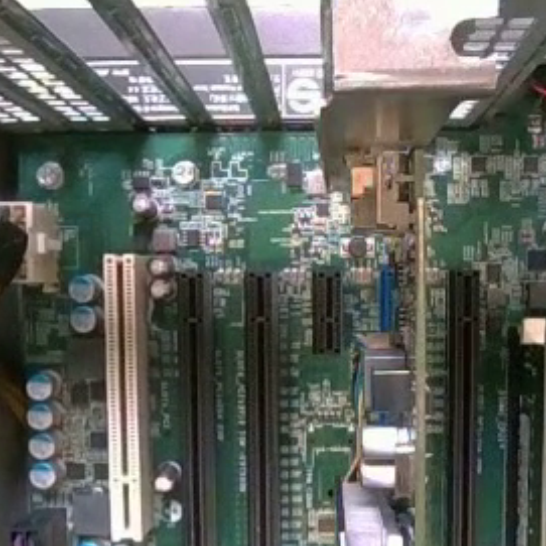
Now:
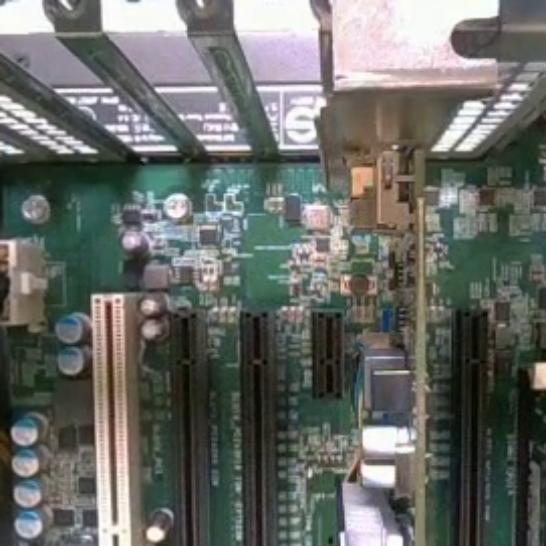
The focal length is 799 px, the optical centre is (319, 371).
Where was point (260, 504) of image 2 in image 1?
[263, 457]
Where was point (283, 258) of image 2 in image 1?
[285, 222]
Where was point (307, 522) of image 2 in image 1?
[307, 475]
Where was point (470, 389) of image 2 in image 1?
[463, 346]
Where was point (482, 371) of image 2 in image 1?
[474, 329]
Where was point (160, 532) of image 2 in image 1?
[167, 483]
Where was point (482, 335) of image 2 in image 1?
[474, 294]
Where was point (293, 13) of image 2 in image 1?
out of view
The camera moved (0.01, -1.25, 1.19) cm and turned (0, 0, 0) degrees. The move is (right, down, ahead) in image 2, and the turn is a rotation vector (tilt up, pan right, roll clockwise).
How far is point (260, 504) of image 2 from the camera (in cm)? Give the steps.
In image 1: (263, 457)
Lens distortion: small
Corrected for the turn = (263, 457) rotated by (0, 0, 0) degrees = (263, 457)
Shift in y = 457 - 504 = -47 px
Pixels from centre = 457 - 371 = 86 px
Depth = (focal length · move down - pixels from centre · move ahead) / shift = (799 · (-1.25) - 86 · 1.19) / (-47) = (-998.75 - 102.34) / (-47) = -1101.09 / (-47) = 23.4 cm
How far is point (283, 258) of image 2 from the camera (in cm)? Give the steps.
In image 1: (285, 222)
Lens distortion: small
Corrected for the turn = (285, 222) rotated by (0, 0, 0) degrees = (285, 222)
Shift in y = 222 - 258 = -36 px
Pixels from centre = 222 - 371 = -149 px
Depth = (focal length · move down - pixels from centre · move ahead) / shift = (799 · (-1.25) - (-149) · 1.19) / (-36) = (-998.75 - (-177.31)) / (-36) = -821.44 / (-36) = 22.8 cm
